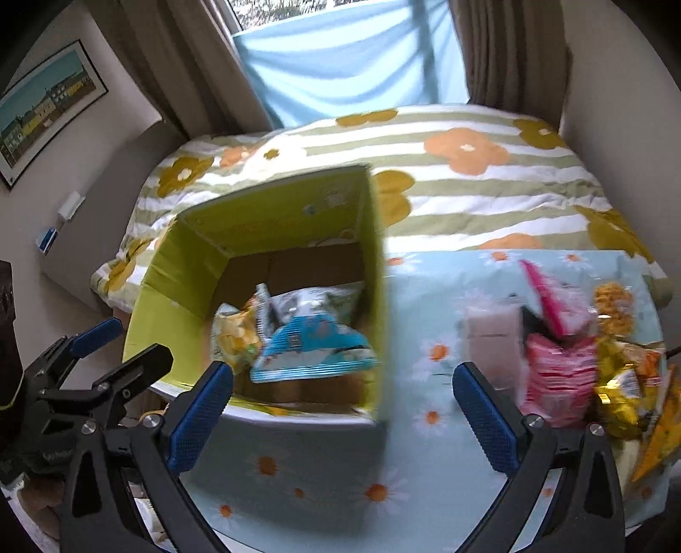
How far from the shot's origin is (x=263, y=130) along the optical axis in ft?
3.840

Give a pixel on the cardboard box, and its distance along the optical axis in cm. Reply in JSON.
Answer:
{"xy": [273, 238], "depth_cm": 35.9}

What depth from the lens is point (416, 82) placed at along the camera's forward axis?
0.932 meters

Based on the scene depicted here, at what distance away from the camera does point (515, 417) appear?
63 millimetres

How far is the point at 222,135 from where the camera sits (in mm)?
1109

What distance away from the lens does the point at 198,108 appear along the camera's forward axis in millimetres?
969

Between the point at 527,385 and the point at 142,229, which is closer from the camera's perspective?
the point at 527,385

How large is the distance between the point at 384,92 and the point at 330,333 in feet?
4.270

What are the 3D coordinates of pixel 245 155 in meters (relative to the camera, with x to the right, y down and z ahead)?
(-0.407, -0.578, 0.960)

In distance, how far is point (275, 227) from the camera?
1.113 feet

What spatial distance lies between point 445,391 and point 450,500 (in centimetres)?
12.0

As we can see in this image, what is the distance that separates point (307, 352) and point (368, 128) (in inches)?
35.49

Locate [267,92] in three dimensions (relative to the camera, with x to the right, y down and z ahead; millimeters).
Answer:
(-387, -1044, 1038)

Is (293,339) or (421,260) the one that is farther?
(421,260)

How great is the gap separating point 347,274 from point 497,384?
215 millimetres

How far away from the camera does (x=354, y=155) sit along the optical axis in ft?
2.521

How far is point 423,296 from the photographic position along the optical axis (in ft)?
0.974

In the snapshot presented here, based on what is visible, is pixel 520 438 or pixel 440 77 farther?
pixel 440 77
